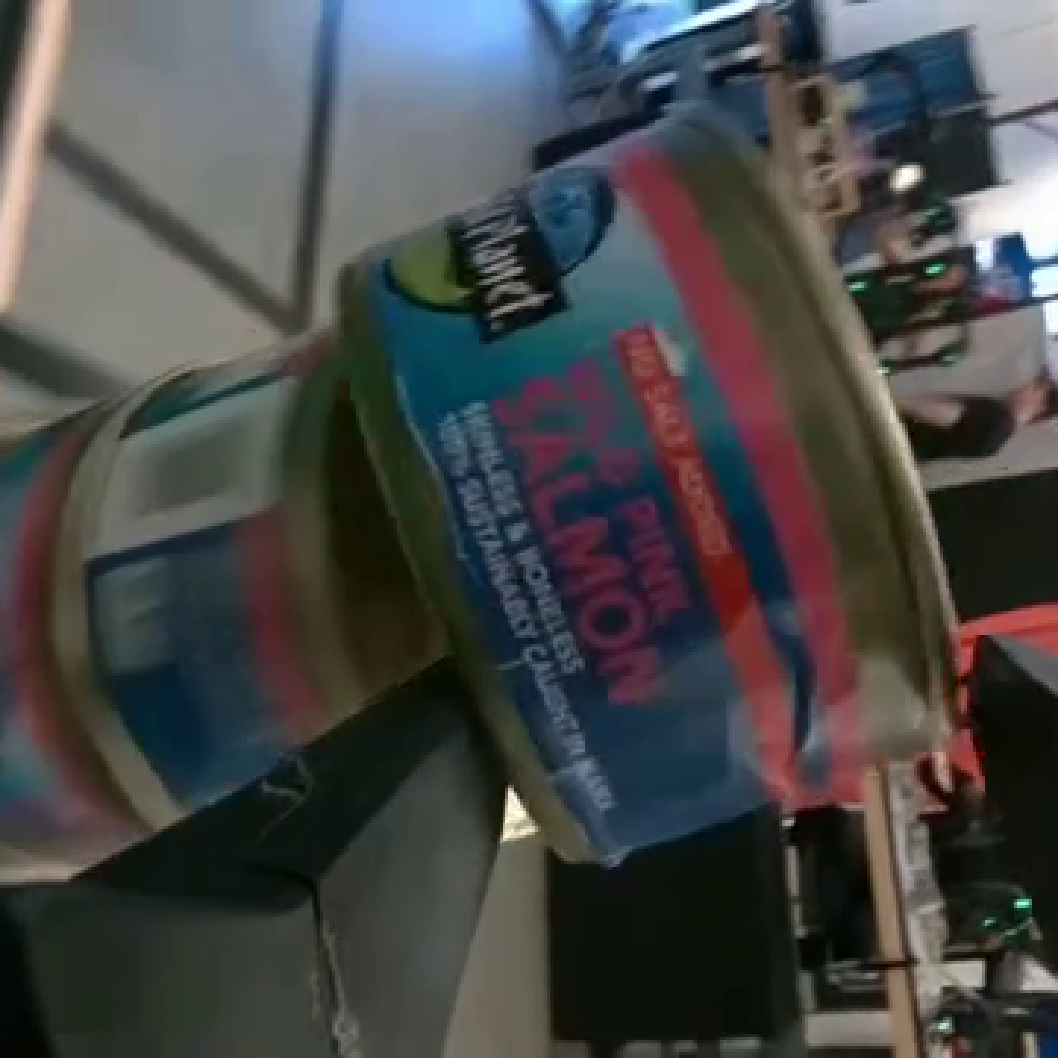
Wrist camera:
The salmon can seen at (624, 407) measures 5.1 centimetres across.
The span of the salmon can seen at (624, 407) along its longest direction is 7.6 centimetres.
